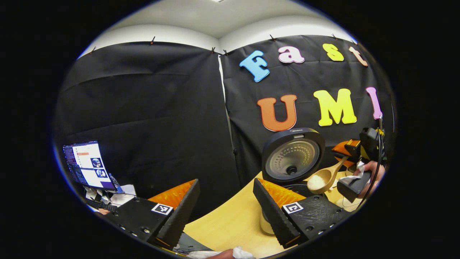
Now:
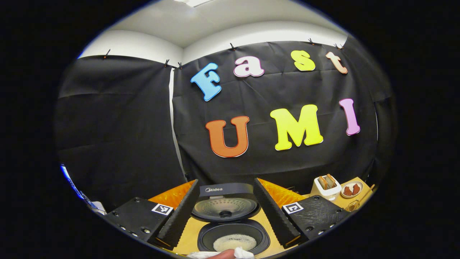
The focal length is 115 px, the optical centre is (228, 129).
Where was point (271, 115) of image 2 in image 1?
[314, 95]
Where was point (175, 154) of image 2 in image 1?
[227, 128]
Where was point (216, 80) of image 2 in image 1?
[264, 64]
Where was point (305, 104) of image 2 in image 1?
[340, 88]
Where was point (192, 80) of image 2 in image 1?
[241, 64]
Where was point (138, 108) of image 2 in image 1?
[192, 86]
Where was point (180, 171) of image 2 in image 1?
[230, 145]
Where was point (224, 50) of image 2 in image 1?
[265, 41]
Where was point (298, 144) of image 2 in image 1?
[337, 122]
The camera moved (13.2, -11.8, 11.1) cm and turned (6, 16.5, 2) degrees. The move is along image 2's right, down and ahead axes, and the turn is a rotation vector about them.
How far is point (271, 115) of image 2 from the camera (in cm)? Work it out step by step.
Match in image 1: (314, 95)
Lens distortion: too large to triangulate
Estimated depth: about 68.0 cm
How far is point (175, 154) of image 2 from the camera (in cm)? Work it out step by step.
Match in image 1: (227, 128)
Lens distortion: too large to triangulate
Estimated depth: about 84.3 cm
